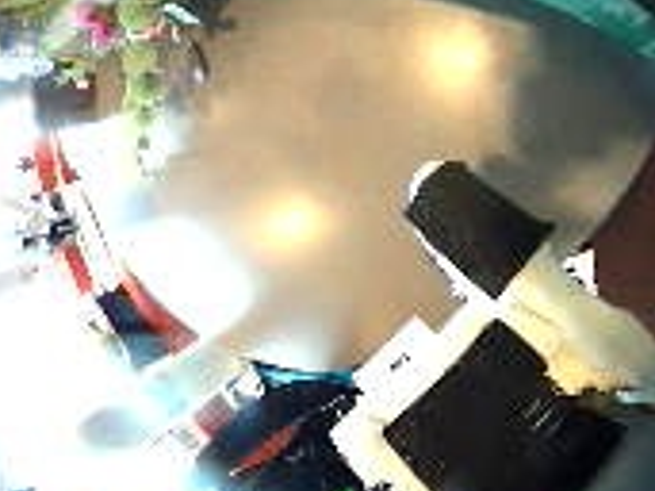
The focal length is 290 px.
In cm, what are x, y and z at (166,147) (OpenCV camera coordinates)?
(-14.7, -8.8, 22.8)

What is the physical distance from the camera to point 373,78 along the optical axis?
119 millimetres

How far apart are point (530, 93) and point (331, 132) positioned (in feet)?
0.305

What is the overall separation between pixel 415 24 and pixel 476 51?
2.8 centimetres

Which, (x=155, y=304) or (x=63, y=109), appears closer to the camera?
(x=63, y=109)

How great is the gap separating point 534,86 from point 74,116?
1.589 ft

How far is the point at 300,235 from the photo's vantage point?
18.3 cm

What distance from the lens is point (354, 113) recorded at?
0.131 metres

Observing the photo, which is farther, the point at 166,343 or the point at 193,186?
the point at 166,343

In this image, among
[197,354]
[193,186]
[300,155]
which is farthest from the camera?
[197,354]

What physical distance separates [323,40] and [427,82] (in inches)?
2.20

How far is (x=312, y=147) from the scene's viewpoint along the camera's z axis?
5.95 inches

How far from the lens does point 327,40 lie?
0.119 meters

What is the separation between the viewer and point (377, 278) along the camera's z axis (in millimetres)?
164

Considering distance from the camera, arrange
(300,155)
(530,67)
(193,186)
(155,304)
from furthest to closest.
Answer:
(155,304)
(193,186)
(300,155)
(530,67)

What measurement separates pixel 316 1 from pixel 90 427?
1.737ft

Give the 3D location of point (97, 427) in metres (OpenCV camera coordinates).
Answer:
(-0.305, 0.272, 0.291)

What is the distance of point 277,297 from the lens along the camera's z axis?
222 millimetres

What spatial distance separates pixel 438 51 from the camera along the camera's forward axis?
0.326 ft

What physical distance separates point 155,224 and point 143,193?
39mm

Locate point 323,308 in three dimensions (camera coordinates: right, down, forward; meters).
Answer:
(-0.002, 0.044, 0.199)

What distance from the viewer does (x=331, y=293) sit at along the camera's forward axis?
189 millimetres
